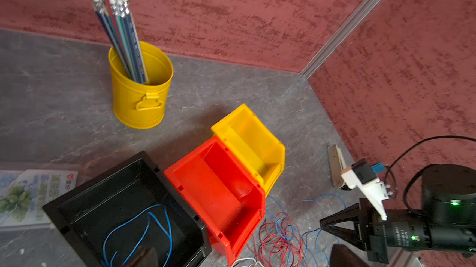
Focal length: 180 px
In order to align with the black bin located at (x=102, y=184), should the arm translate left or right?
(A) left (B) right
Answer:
A
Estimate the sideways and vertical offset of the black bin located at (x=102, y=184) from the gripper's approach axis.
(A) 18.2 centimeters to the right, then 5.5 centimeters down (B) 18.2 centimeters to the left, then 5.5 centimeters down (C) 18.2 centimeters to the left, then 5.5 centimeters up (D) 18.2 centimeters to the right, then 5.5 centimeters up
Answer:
B
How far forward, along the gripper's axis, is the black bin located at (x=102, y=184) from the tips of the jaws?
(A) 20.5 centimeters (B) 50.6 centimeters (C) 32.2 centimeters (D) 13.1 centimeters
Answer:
D
